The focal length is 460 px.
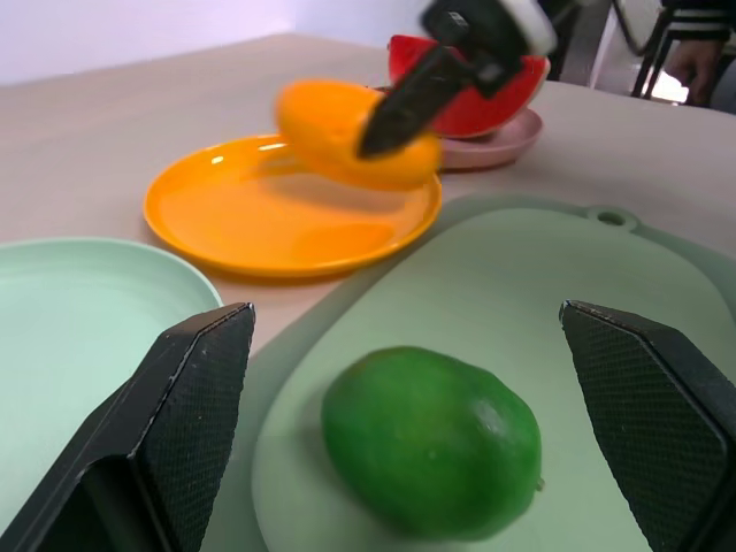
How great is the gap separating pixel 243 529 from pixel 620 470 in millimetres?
103

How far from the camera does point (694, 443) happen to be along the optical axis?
6.1 cm

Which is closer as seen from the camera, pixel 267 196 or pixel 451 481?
pixel 451 481

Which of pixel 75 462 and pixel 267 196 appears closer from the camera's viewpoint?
pixel 75 462

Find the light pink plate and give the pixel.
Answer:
(505, 144)

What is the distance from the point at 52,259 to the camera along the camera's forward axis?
0.22 metres

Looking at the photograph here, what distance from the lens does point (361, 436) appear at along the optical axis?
0.12m

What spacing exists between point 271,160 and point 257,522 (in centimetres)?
26.4

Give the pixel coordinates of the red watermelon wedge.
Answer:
[482, 99]

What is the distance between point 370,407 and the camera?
0.12 metres

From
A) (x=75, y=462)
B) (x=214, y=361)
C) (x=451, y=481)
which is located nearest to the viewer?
(x=75, y=462)

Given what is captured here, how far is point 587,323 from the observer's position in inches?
3.62

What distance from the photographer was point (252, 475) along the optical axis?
142mm

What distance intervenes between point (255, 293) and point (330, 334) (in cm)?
5.0

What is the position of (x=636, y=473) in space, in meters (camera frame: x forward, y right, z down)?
(0.074, 0.045, 0.033)

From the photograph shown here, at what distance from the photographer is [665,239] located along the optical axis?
263mm

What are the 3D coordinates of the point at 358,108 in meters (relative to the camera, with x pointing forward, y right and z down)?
(0.242, -0.005, -0.091)

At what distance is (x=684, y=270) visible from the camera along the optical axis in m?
0.24
